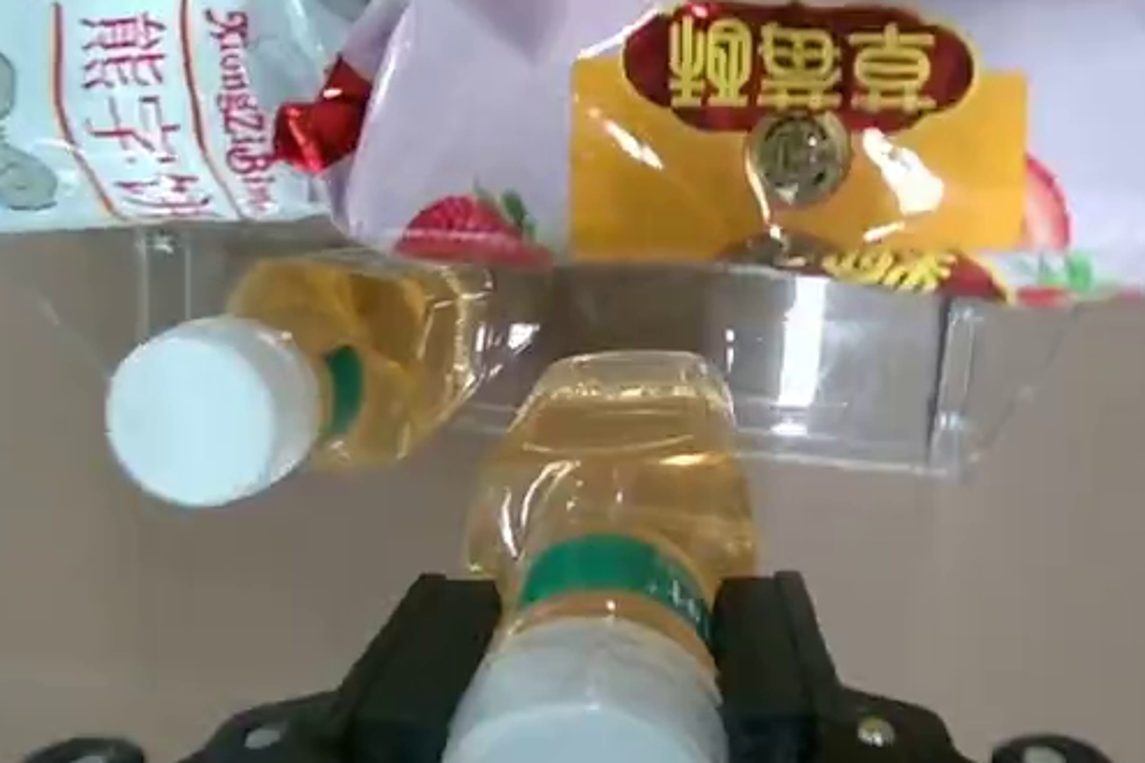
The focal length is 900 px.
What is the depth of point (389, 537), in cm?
36.6
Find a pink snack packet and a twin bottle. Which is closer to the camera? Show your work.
Pink snack packet: at (799, 139), depth ≈ 15.9 cm
Twin bottle: at (292, 394), depth ≈ 19.8 cm
Comparison: 15.9 < 19.8
Closer: pink snack packet
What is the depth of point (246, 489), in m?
0.19
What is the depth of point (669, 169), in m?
0.16
